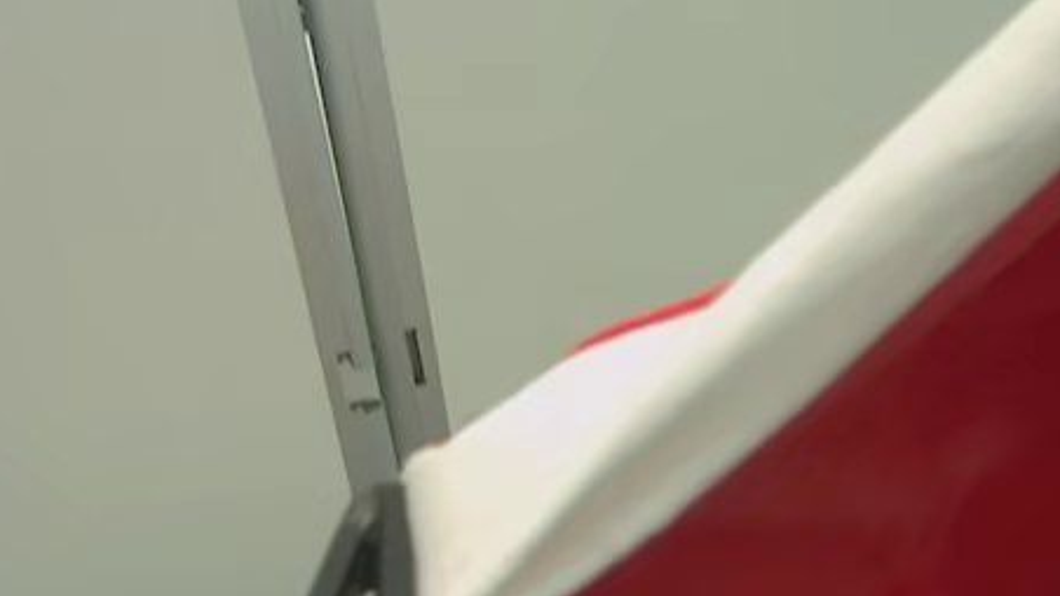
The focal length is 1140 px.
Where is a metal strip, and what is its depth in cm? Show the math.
Pixel: (336, 57)
Endpoints: (257, 77), (384, 51)
Apparent size = sqrt((384 - 257)^2 + (77 - 51)^2) = 130 px
True size: about 7.0 cm
Depth = focal length * true size / apparent size = 1140 * 7.0 / 130 = 61.4 cm
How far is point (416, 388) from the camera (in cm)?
65.5
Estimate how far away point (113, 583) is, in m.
0.609
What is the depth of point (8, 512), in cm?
57.8
